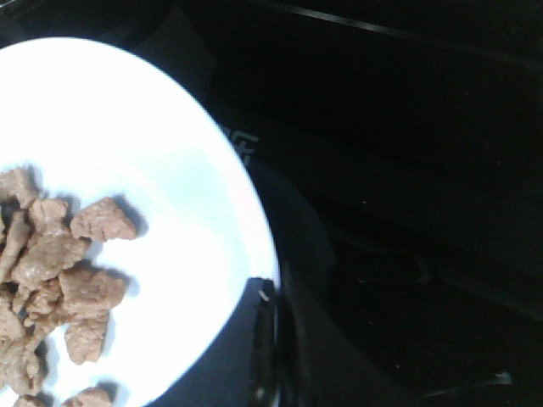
What camera-frame translation would place the meat at (x=103, y=222) exactly where the plate at (x=97, y=120) is (left/right, up/down, forward/back)? Answer in cm. Count right and up and forward as positive.
Answer:
[0.0, 3.4, -0.4]
With the gripper camera view in mind, would the meat be wider than 3 centimeters? Yes or no?
Answer:
no
